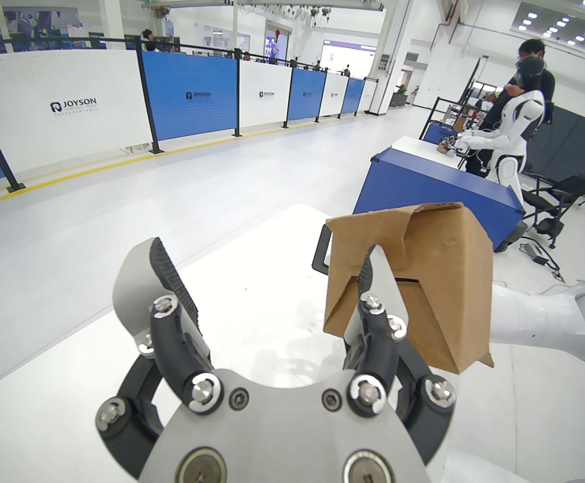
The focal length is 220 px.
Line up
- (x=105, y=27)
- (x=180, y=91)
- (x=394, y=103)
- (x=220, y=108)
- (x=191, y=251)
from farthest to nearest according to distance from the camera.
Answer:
(x=394, y=103) > (x=220, y=108) > (x=180, y=91) > (x=105, y=27) > (x=191, y=251)

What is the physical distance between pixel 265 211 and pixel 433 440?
2048mm

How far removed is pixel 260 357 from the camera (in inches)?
15.26

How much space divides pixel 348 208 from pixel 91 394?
2323mm

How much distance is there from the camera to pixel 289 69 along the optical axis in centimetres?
378.8

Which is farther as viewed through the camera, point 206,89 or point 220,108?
point 220,108

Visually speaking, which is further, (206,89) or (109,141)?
(206,89)

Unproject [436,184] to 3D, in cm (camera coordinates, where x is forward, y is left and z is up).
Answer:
(89.7, -63.8, 26.8)

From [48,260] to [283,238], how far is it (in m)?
1.64

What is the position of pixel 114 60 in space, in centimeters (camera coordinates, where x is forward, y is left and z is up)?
(197.3, 168.4, 184.7)

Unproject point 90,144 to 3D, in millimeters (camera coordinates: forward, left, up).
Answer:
(2170, 2046, 1084)

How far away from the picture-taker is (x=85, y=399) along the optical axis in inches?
11.70

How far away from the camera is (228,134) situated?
3.62m

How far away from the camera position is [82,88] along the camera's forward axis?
1.88 metres

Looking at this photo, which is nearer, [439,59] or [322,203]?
[322,203]

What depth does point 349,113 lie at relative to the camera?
608.5cm

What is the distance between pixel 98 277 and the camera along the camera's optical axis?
4.185 ft

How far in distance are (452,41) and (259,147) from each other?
6432 millimetres

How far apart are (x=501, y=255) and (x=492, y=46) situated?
6.64m

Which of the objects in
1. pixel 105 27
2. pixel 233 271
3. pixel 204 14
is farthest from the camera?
pixel 204 14

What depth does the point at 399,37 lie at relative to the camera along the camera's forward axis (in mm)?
4914

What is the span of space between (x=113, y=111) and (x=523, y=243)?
4544 millimetres

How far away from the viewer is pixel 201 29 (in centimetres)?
441.2
